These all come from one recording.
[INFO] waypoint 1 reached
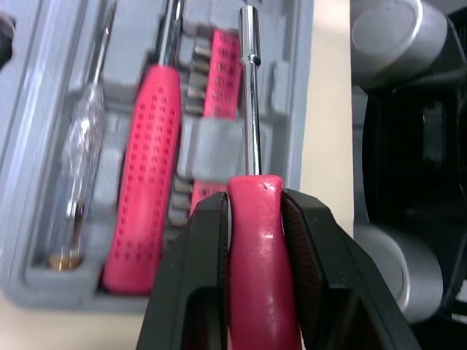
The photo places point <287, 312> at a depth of seven centimetres.
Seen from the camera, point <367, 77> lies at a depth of thirty centimetres.
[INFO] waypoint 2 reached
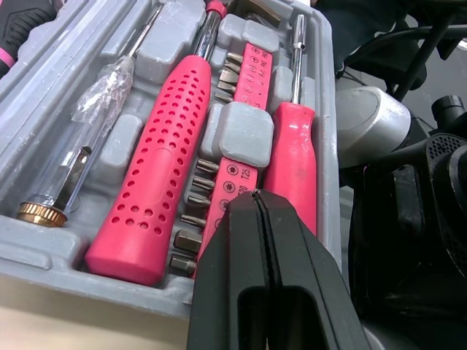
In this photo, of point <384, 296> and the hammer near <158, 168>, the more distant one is point <384, 296>.
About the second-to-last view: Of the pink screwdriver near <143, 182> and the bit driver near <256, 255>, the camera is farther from the pink screwdriver.
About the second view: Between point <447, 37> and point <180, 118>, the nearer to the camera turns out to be point <180, 118>.
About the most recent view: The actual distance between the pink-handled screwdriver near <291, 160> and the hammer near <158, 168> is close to six centimetres.
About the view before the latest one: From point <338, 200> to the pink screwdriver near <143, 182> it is twelve centimetres.
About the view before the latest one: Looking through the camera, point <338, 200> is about seventeen centimetres away.
